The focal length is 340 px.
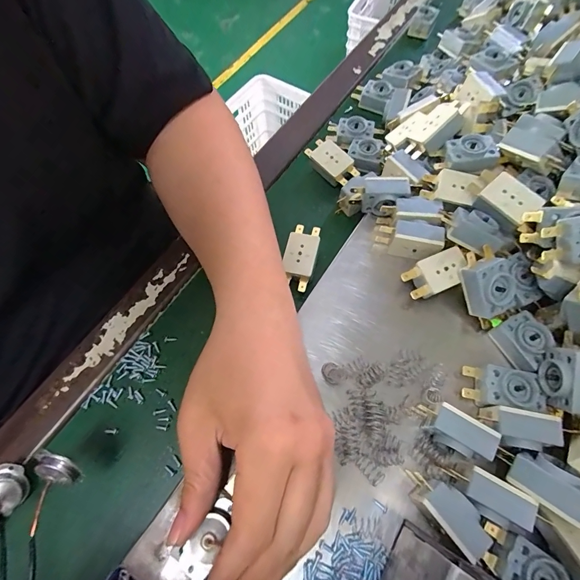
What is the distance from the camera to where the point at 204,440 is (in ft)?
0.589

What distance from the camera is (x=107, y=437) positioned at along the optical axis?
0.250 meters

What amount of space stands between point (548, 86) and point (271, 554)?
0.388 metres

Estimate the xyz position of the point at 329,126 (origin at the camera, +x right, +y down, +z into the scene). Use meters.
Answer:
(0.043, -0.180, 0.374)

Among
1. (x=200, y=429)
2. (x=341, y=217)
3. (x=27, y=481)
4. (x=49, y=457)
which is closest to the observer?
(x=200, y=429)

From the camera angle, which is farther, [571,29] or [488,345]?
[571,29]

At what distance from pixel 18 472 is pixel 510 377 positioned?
13.21 inches

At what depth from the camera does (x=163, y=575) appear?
177mm

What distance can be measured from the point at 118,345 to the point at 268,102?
1199mm

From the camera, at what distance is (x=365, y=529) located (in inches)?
8.04

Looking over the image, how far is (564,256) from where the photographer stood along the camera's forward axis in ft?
0.715

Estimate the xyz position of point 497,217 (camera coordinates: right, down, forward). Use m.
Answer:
(0.155, -0.054, 0.254)

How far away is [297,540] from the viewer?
0.160 meters

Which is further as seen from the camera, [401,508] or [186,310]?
[186,310]

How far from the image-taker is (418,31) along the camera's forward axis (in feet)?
1.430

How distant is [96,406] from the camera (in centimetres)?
26.0

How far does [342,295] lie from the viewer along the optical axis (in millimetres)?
269

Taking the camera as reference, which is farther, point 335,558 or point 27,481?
point 27,481

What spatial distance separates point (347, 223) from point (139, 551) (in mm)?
283

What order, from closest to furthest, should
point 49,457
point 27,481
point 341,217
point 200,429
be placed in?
point 200,429 → point 49,457 → point 27,481 → point 341,217

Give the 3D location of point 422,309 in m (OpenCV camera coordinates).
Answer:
(0.105, 0.015, 0.271)

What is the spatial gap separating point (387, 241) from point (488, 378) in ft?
0.409

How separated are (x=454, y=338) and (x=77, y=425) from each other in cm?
29.0
